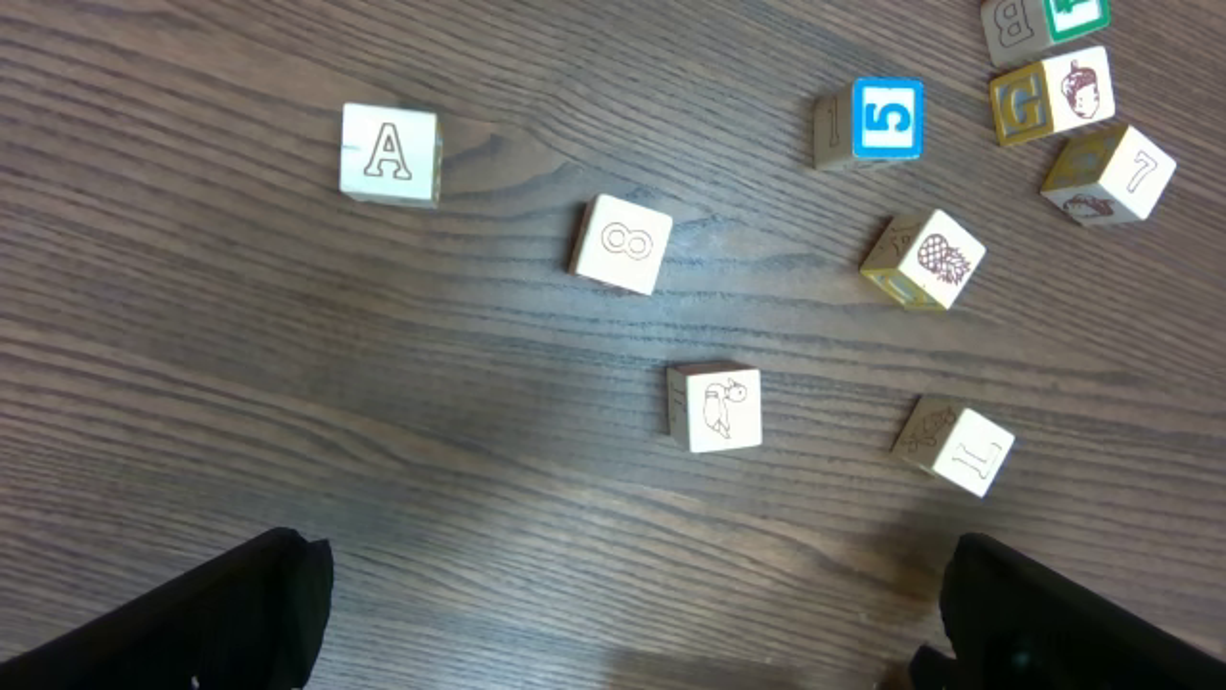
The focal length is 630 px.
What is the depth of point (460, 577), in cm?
25.7
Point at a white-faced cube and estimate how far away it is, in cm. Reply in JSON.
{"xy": [389, 137], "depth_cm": 20.9}
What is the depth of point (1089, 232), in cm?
29.9
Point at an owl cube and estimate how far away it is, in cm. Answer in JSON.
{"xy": [954, 443], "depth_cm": 26.0}
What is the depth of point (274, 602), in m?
0.09
